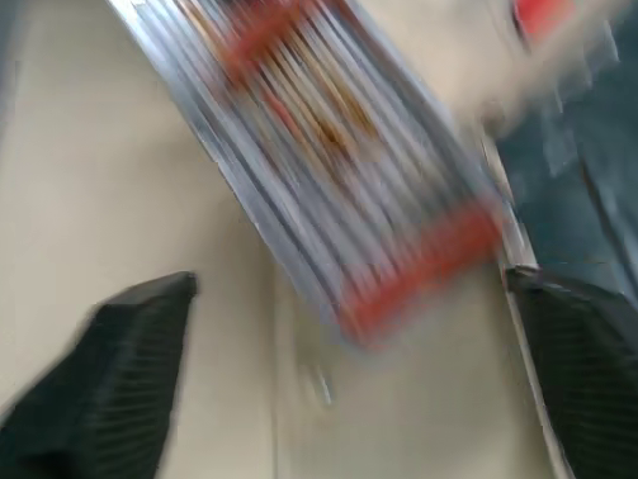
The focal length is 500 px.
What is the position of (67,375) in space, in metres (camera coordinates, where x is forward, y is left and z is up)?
(0.063, 0.032, -0.017)

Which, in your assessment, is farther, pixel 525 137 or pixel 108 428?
pixel 525 137

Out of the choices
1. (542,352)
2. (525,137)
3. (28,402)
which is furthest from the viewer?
(525,137)

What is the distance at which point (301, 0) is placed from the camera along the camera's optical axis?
17.8cm

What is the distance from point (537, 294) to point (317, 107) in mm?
109

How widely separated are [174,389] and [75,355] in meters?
0.025

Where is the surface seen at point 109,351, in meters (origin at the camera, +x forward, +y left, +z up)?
(0.067, 0.028, -0.015)

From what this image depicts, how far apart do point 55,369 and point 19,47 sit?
28.0 centimetres

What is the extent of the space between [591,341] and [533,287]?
2.0 cm

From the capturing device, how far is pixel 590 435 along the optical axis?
71 mm

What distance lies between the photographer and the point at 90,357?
66 mm

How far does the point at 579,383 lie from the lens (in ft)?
0.242

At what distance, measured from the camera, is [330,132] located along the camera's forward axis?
0.171m

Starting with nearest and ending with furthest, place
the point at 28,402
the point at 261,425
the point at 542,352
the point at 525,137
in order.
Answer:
the point at 28,402
the point at 542,352
the point at 261,425
the point at 525,137

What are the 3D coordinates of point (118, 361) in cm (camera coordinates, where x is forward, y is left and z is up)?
(6.5, 2.6, -1.6)

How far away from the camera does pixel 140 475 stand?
0.070 meters

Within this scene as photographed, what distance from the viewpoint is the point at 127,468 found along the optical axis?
0.066 meters

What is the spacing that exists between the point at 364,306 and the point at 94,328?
0.096m

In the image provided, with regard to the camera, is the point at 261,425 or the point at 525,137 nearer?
the point at 261,425

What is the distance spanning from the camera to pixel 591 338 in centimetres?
7.0

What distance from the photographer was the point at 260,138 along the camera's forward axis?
0.555 ft

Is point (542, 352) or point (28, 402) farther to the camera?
point (542, 352)
